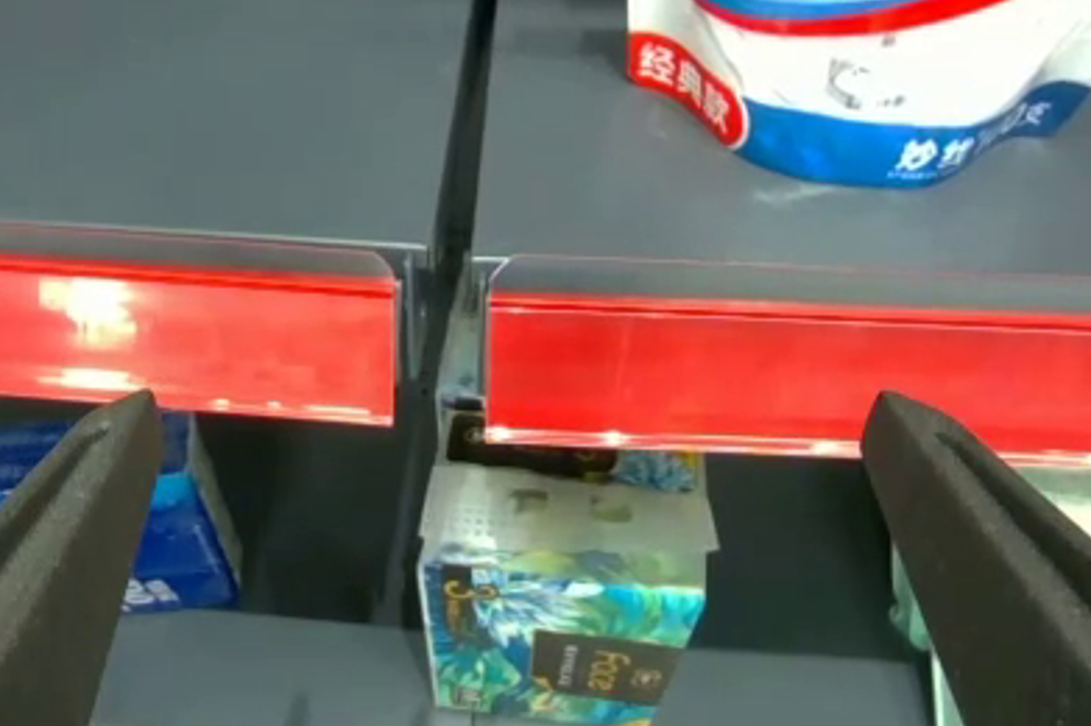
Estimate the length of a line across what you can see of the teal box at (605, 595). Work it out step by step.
Real size ≈ 13.0 cm
Edges: (423, 600), (705, 593)
Apparent size = √((705 - 423)² + (600 - 593)²) = 282 px
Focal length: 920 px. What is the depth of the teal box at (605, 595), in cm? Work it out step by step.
Distance from the camera = focal length × real size / apparent size = 920 × 13.0 / 282 = 42.4 cm
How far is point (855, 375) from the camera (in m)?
0.231
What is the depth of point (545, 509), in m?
0.414
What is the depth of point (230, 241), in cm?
23.7
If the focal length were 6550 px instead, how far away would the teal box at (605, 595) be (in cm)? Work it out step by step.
Distance from the camera = focal length × real size / apparent size = 6550 × 13.0 / 282 = 302.0 cm
